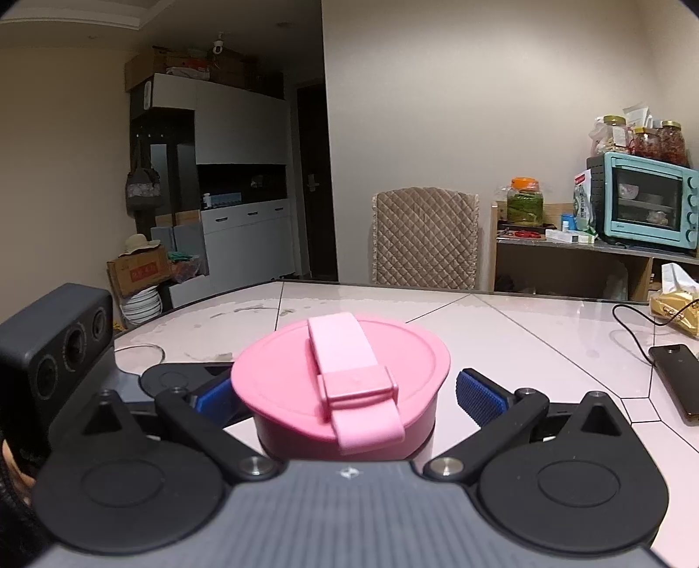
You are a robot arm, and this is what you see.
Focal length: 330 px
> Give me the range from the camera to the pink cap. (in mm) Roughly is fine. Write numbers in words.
Ninety-eight millimetres.
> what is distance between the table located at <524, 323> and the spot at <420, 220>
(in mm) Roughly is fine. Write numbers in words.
Eight hundred twenty-three millimetres.
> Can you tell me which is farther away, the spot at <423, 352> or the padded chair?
The padded chair.
